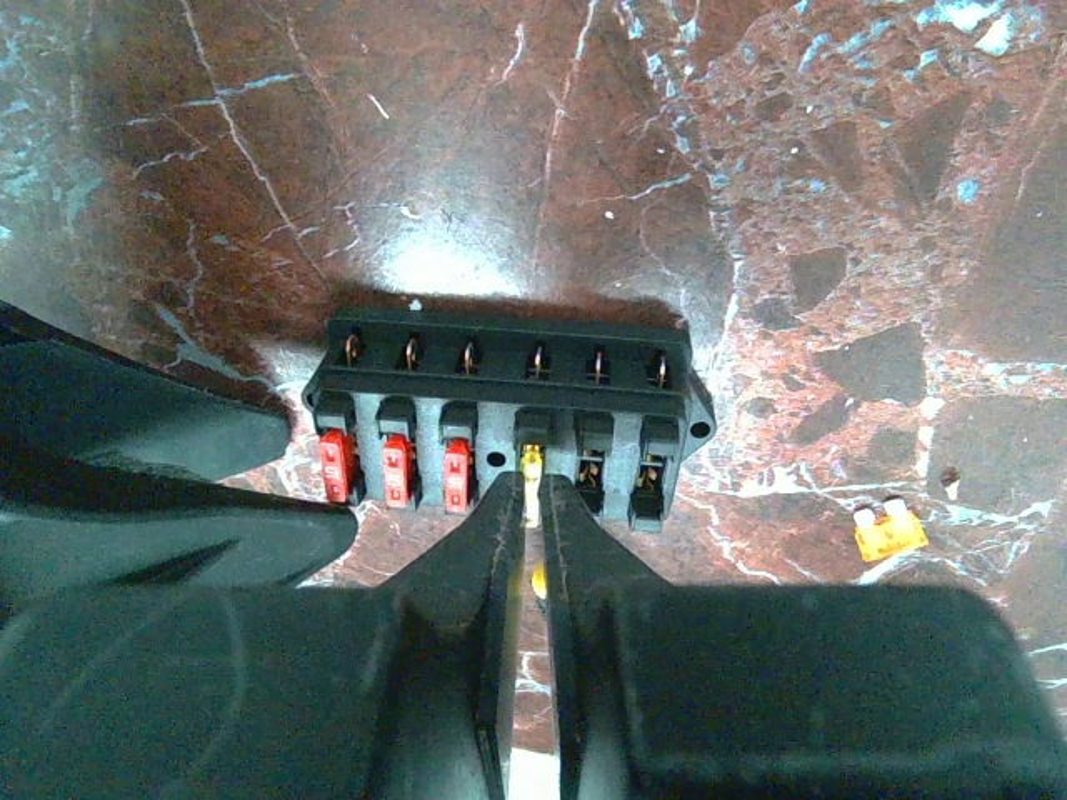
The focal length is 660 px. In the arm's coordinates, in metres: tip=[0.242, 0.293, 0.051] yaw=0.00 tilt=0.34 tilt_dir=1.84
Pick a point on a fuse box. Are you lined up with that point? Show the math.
Fuse box: at (499, 379)
Spot straight below the gripper: (518, 460)
Error right in the picture: about -0.005 m
Error up in the picture: about 0.016 m
Picture right, in the arm's axes = (cos(yaw), sin(yaw)) = (cos(0.00), sin(0.00)) = (1.000, 0.000)
Picture up, in the arm's axes = (-sin(yaw), cos(yaw)) = (0.000, 1.000)
Move = error right * picture right + error up * picture up = -0.005 * (1.000, 0.000) + 0.016 * (0.000, 1.000) = (-0.005, 0.016) m
Target = tip + move = (0.242, 0.293) + (-0.005, 0.016) = (0.237, 0.309) m
Length of the move = sqrt((-0.005)^2 + 0.016^2) = 0.017 m
Lined up (within 0.02 m)? 0.017 < 0.02, so yes
